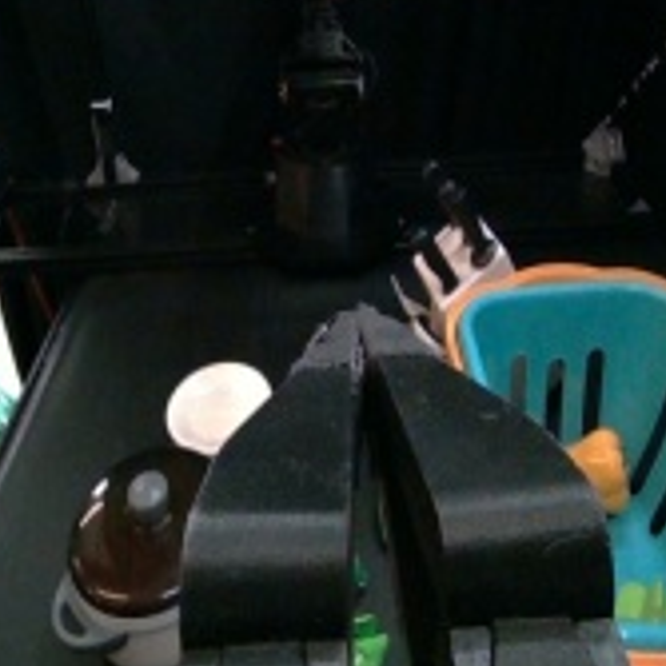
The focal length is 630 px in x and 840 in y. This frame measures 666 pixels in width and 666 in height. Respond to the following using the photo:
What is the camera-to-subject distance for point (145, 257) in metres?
0.807

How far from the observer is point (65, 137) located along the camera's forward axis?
2.984ft

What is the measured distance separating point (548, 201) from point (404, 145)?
22.7 centimetres

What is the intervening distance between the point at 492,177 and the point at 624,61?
23.9 centimetres

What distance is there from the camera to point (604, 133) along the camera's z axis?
97.0 cm

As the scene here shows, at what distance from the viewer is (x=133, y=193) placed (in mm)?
937

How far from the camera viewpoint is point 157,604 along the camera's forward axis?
40.5 centimetres

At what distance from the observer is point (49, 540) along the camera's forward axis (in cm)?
51.2

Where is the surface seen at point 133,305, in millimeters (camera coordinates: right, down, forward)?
(-240, -26, 754)

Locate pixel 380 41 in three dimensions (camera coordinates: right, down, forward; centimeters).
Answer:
(7.0, -32.3, 90.2)

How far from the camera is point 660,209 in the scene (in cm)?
89.0

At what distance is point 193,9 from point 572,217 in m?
0.574

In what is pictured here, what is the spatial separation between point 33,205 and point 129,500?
595 millimetres

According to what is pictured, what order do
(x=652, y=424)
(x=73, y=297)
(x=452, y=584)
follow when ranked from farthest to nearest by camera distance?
(x=73, y=297)
(x=652, y=424)
(x=452, y=584)

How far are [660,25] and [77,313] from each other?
83.5cm

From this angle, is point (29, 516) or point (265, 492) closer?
point (265, 492)

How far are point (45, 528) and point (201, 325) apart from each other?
25.3 cm

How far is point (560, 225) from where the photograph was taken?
855 mm

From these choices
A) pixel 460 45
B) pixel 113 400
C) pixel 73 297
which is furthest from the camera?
pixel 460 45

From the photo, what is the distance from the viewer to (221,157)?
94.8 cm

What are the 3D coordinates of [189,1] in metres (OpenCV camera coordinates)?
(-0.200, -0.346, 0.844)

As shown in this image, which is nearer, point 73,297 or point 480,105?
point 73,297
